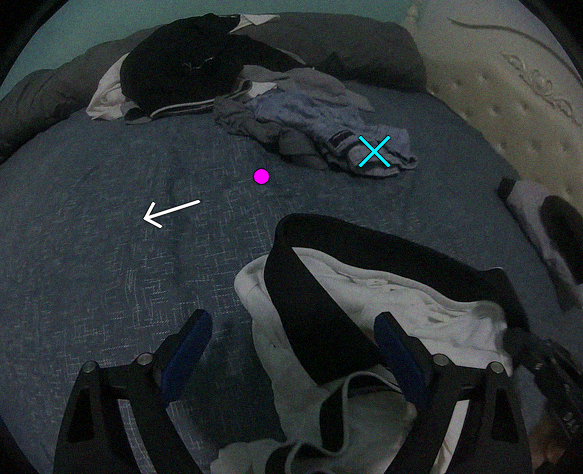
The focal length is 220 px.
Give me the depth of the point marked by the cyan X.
273 mm
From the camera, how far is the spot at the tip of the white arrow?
193 mm
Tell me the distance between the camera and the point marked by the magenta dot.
249 mm
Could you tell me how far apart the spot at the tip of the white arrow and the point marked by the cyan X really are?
292 mm
